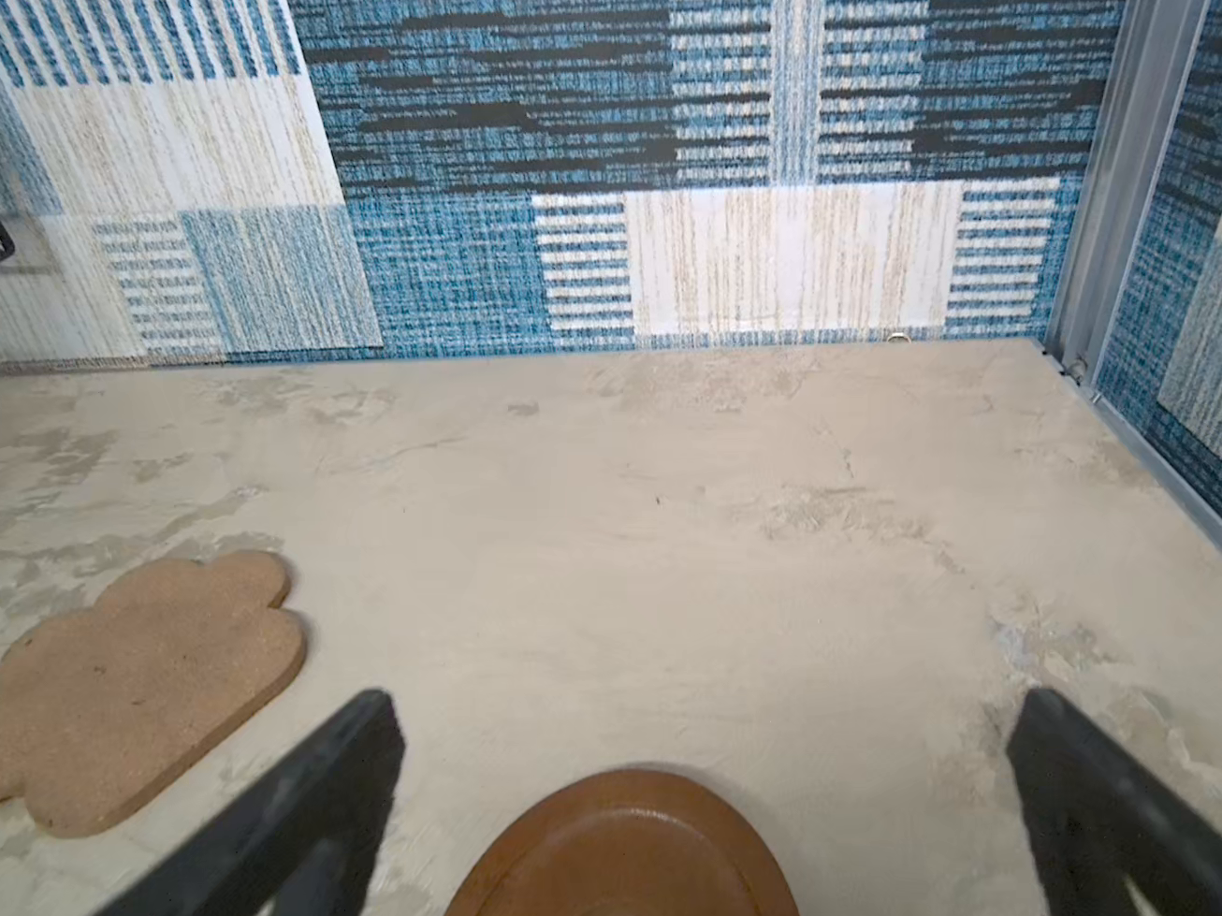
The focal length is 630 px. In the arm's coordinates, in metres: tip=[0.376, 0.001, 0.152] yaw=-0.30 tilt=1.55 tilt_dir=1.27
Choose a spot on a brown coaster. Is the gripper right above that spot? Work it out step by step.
Brown coaster: pixel (133, 679)
Going straight down, the gripper lands: below the image
Offset right in the image ≈ -0.237 m
Offset up in the image ≈ 0.116 m
Image right, in the arm's axes = (cos(yaw), sin(yaw)) = (cos(-0.30), sin(-0.30)) = (0.955, -0.296)
Image up, in the arm's axes = (-sin(yaw), cos(yaw)) = (0.296, 0.955)
Move = offset right × image right + offset up × image up = -0.237 × (0.955, -0.296) + 0.116 × (0.296, 0.955) = (-0.192, 0.181) m
Target = tip + move = (0.376, 0.001) + (-0.192, 0.181) = (0.184, 0.182) m
Distance to move = √((-0.192)² + 0.181²) = 0.264 m
Lined up (within 0.02 m)? 0.264 ≥ 0.02, so no
